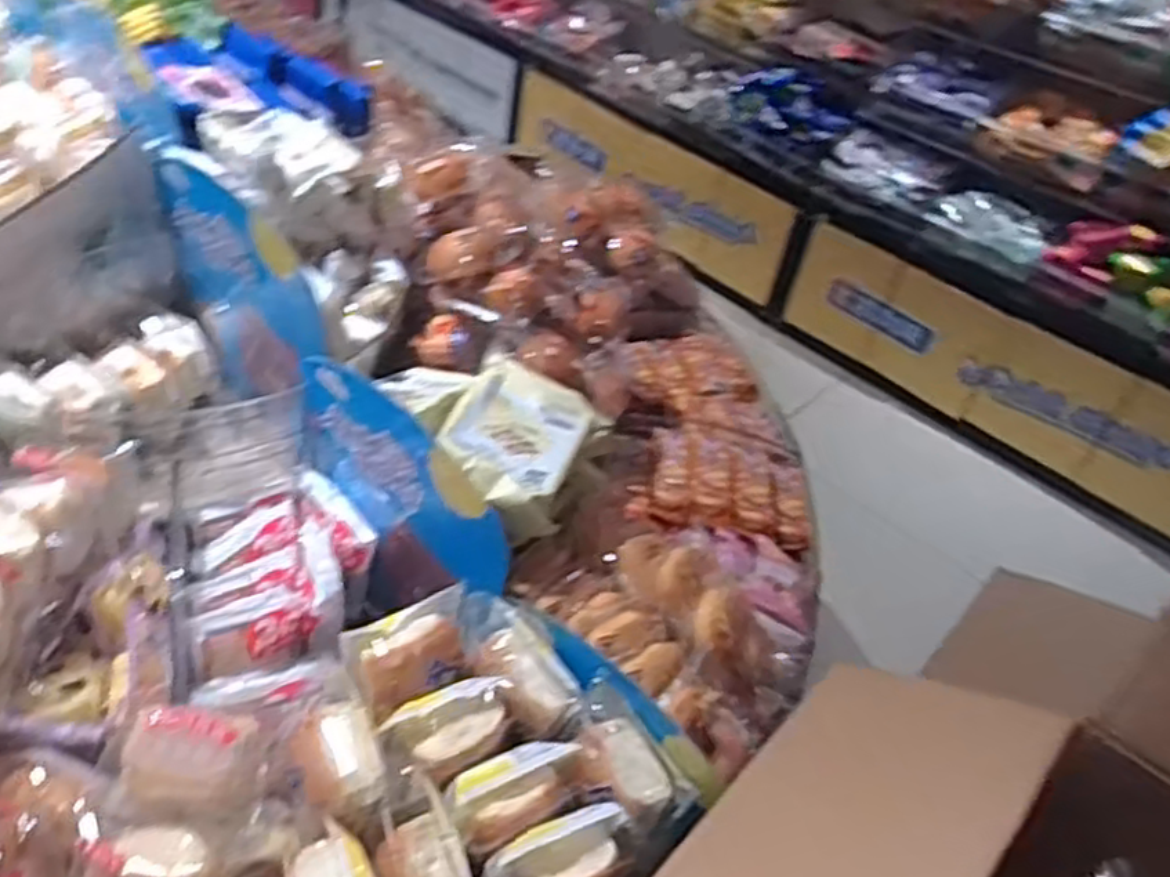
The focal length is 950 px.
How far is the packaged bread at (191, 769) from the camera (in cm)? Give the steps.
Edges: (117, 762), (264, 762)
Physical size: about 10.2 cm
Apparent size = 264 - 117 = 147 px
Distance = focal length * physical size / apparent size = 950 * 10.2 / 147 = 65.9 cm
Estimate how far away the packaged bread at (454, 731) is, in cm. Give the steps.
Edges: (387, 749), (498, 682)
Physical size: about 9.7 cm
Apparent size = sqrt((498 - 387)^2 + (749 - 682)^2) = 130 px
Distance = focal length * physical size / apparent size = 950 * 9.7 / 130 = 70.9 cm
